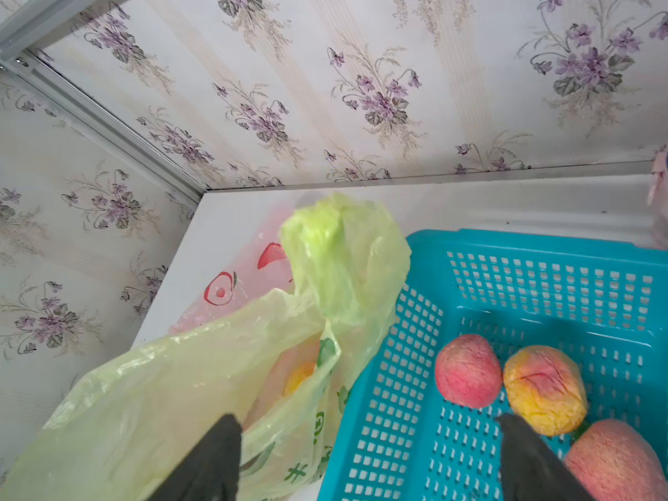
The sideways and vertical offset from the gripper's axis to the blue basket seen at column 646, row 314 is 23.8 centimetres right and 12.2 centimetres down.
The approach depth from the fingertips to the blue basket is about 19.3 centimetres.
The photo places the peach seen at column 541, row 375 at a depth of 31.5 centimetres.
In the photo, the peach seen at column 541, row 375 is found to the right of the gripper.
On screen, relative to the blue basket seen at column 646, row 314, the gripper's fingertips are lower.
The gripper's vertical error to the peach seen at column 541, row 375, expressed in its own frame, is 16.1 centimetres down.
